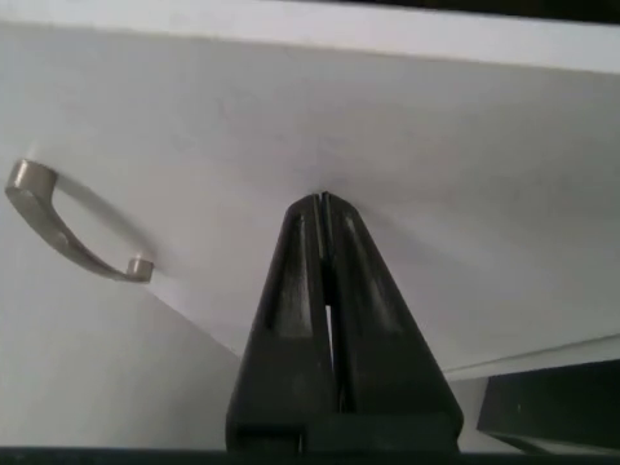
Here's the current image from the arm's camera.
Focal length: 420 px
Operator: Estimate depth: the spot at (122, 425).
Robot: 29.0in
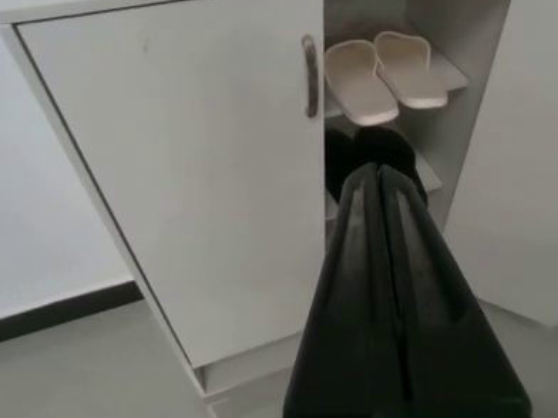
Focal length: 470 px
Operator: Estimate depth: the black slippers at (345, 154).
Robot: 31.1in
